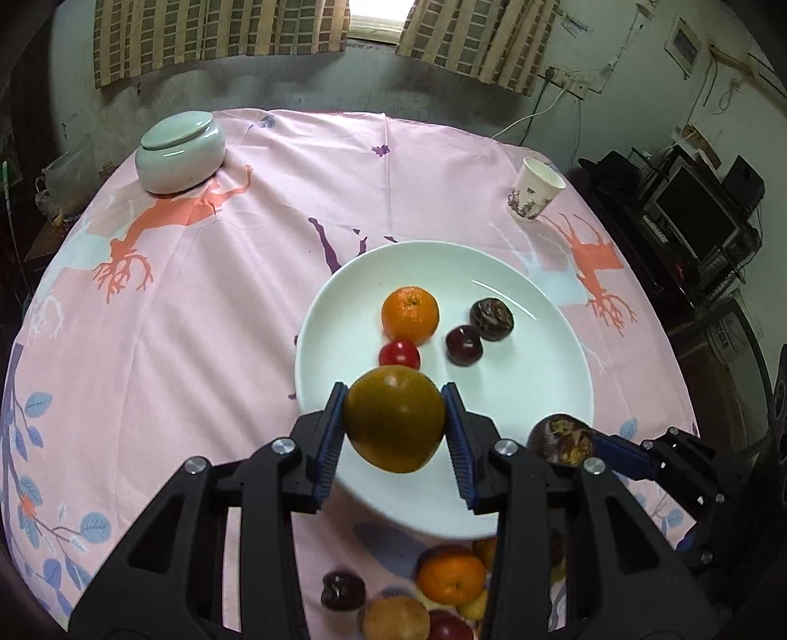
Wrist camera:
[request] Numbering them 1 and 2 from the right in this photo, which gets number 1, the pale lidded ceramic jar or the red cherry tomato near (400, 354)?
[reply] The red cherry tomato
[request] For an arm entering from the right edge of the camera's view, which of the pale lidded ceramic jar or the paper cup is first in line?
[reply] The paper cup
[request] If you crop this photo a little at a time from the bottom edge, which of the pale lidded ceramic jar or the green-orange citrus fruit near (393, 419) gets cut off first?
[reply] The green-orange citrus fruit
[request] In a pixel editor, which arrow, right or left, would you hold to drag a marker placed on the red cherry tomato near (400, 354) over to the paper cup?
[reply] Right
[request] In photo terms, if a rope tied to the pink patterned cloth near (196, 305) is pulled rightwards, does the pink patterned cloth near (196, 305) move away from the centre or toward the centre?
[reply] Toward the centre
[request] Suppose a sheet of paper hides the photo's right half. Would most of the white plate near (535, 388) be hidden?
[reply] Yes
